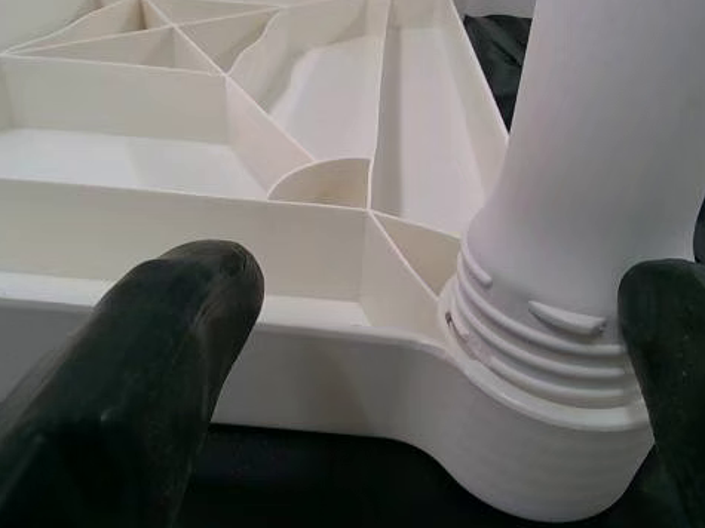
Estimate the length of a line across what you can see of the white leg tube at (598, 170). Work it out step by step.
True size ≈ 3.3 cm
Endpoints: (511, 144), (701, 202)
Size in the image = √((701 - 511)² + (202 - 144)²) = 199 px
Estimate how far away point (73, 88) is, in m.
0.25
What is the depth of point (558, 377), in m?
0.11
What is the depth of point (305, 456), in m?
0.14
